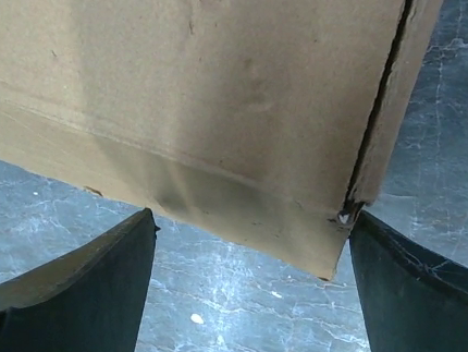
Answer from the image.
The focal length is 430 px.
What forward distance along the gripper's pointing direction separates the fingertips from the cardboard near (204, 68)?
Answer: Approx. 1.4 centimeters.
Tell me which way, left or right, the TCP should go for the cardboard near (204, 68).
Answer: Hmm, left.
